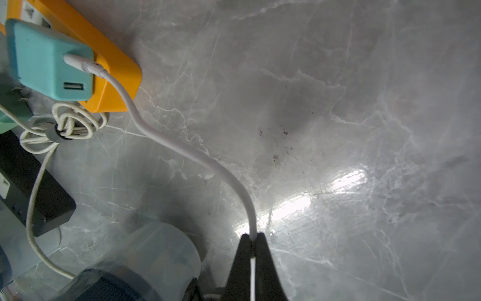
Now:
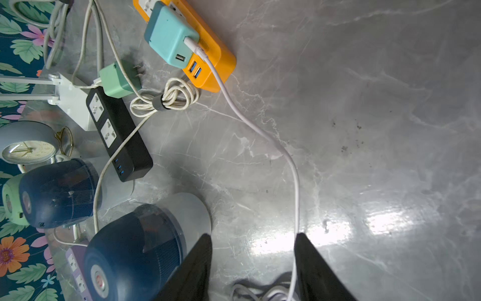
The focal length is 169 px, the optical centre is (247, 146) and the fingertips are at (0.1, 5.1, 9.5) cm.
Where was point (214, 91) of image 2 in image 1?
[122, 111]
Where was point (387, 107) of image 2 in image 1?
[308, 108]
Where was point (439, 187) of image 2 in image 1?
[364, 183]
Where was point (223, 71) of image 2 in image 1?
[129, 84]
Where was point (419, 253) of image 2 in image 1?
[357, 246]
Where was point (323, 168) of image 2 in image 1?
[259, 181]
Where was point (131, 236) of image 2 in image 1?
out of view
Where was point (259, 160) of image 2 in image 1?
[193, 182]
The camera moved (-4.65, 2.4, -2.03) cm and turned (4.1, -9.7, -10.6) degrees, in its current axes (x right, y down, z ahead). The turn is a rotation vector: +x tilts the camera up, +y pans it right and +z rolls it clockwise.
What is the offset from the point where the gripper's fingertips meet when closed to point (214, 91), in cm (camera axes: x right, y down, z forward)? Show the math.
In image 1: (122, 111)
Lens distortion: small
Without the rotation = (122, 111) rotated by (-4.1, 9.7, 10.6) degrees = (169, 109)
Disparity in x = 169 - 214 = -45 px
Pixels from centre = 169 - 247 = -78 px
Depth = (focal length * move right - pixels from centre * move ahead) / disparity = (169 * (-4.65) - (-78) * (-2.03)) / (-45) = (-785.85 - 158.34) / (-45) = -944.19 / (-45) = 21.0 cm
Right of the camera ≈ -4.1 cm
Down from the camera ≈ -6.4 cm
Offset = (right, down, depth) - fingertips = (-4.1, -6.4, 21.0) - (0.1, 5.1, 9.5) = (-4.2, -11.5, 11.5) cm
Would the fingertips close on that exact spot? no
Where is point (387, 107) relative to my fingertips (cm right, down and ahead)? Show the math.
In image 1: (308, 108)
Lens distortion: small
Without the rotation = (308, 108) rotated by (-4.1, 9.7, 10.6) degrees = (347, 133)
Disparity in x = 347 - 387 = -40 px
Pixels from centre = 347 - 247 = 100 px
Depth = (focal length * move right - pixels from centre * move ahead) / disparity = (169 * (-4.65) - 100 * (-2.03)) / (-40) = (-785.85 - (-203)) / (-40) = -582.85 / (-40) = 14.6 cm
Right of the camera ≈ 12.1 cm
Down from the camera ≈ -3.1 cm
Offset = (right, down, depth) - fingertips = (12.1, -3.1, 14.6) - (0.1, 5.1, 9.5) = (12.0, -8.2, 5.1) cm
Would the fingertips close on that exact spot? no
